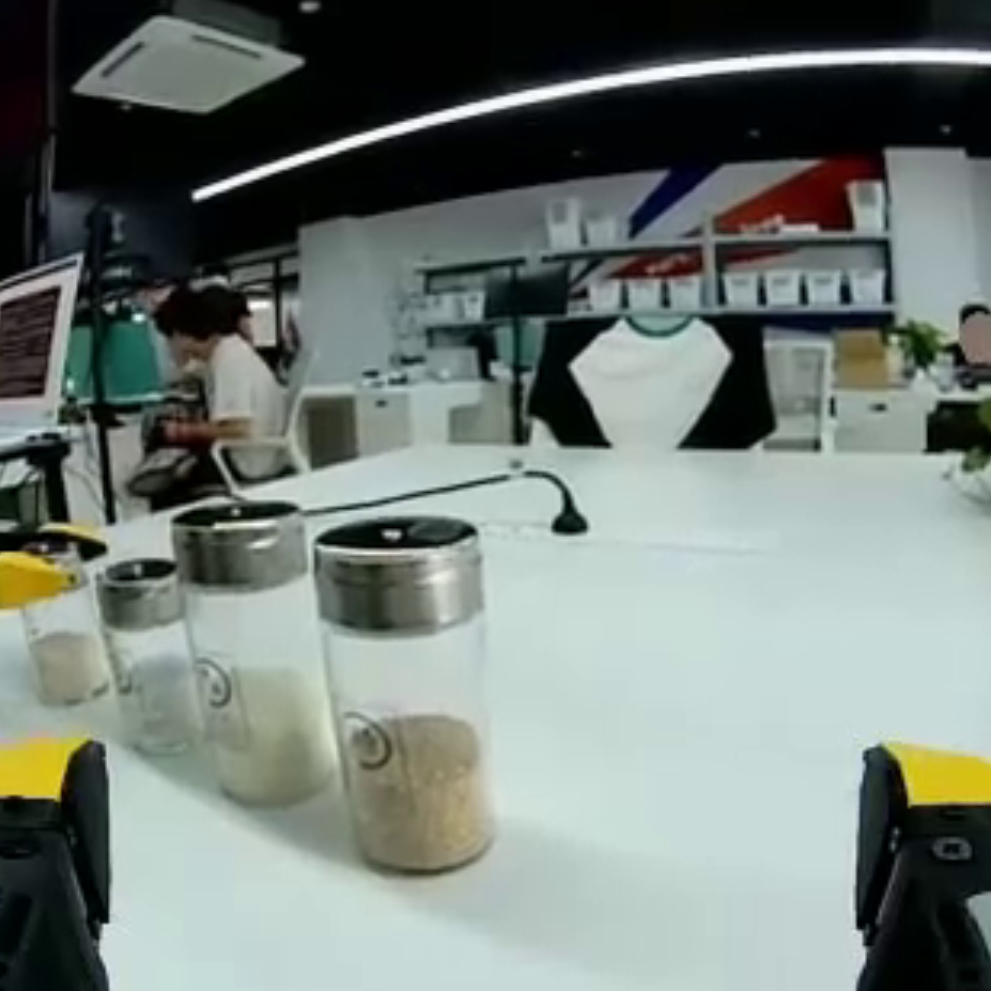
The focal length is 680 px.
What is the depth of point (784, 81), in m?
3.935
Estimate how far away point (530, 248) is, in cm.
542.5
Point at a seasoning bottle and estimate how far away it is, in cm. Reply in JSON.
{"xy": [402, 578], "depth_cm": 18.8}
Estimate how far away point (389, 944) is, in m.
0.169
